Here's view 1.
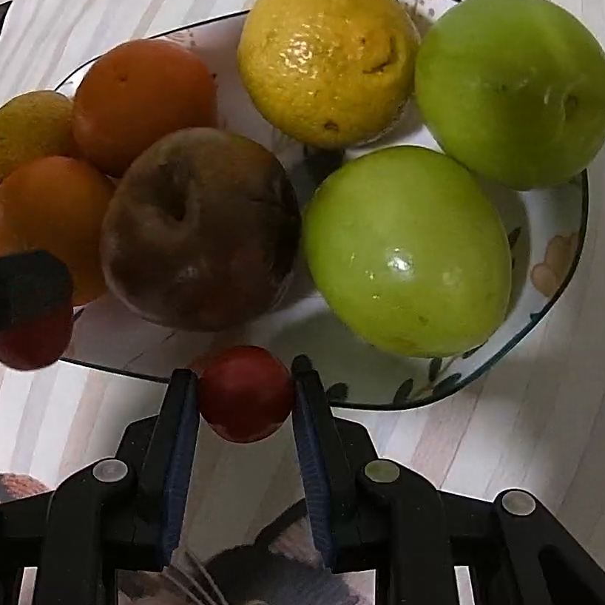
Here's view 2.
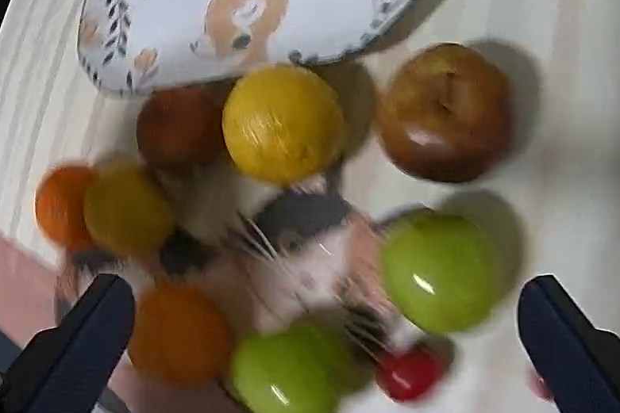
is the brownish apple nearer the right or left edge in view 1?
Left
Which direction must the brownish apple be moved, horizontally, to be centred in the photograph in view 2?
Left
